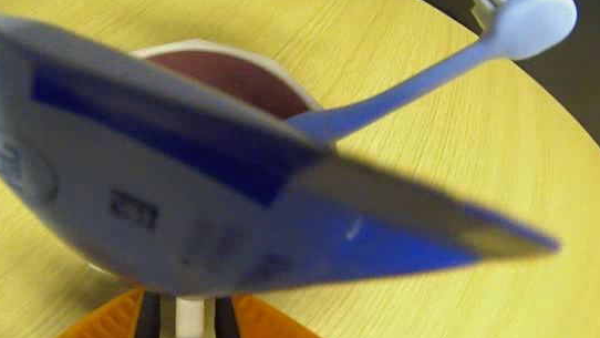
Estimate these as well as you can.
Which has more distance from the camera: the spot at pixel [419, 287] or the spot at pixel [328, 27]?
spot at pixel [328, 27]

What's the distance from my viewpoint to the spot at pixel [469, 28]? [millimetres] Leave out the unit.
349

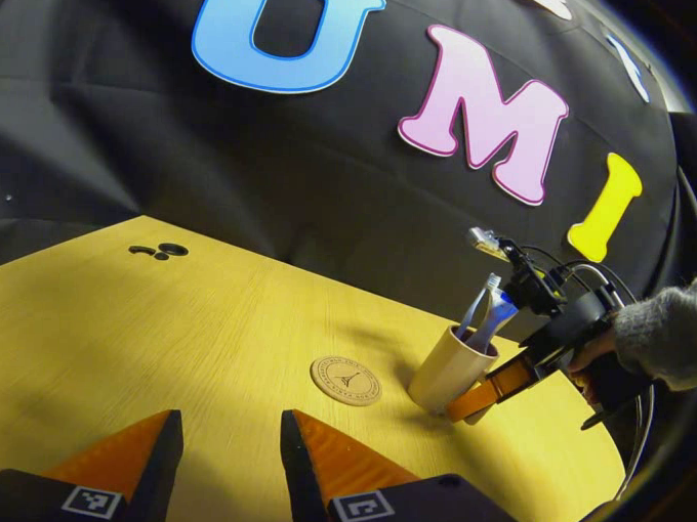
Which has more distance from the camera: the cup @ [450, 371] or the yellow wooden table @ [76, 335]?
cup

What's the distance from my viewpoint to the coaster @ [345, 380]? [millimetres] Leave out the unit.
351

